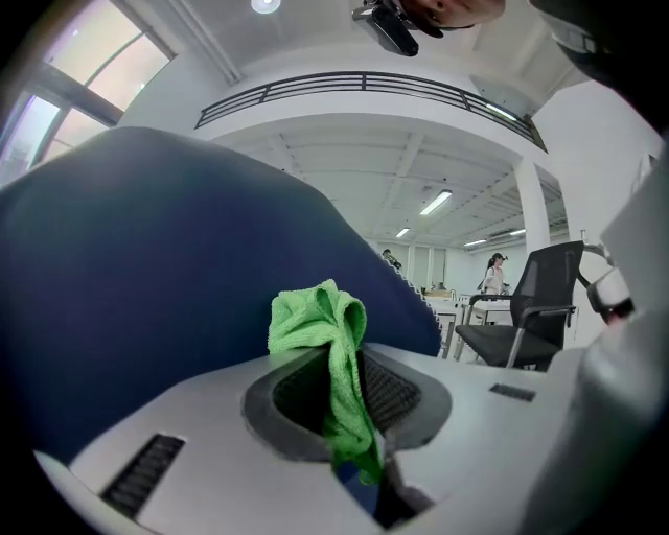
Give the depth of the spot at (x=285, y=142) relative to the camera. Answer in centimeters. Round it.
The distance from the camera to the spot at (x=285, y=142) is 200 centimeters.

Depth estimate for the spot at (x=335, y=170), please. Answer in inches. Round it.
Along the camera's viewing axis, the spot at (x=335, y=170) is 107 inches out.

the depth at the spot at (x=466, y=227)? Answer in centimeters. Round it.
Looking through the camera, the spot at (x=466, y=227) is about 434 centimeters away.

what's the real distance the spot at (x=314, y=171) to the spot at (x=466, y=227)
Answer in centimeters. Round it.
Between the spot at (x=314, y=171) and the spot at (x=466, y=227), the distance is 505 centimeters.

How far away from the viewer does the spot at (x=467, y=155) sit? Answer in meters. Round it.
The range from the camera to the spot at (x=467, y=155) is 1.67 meters.

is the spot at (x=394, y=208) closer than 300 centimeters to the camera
Nope.

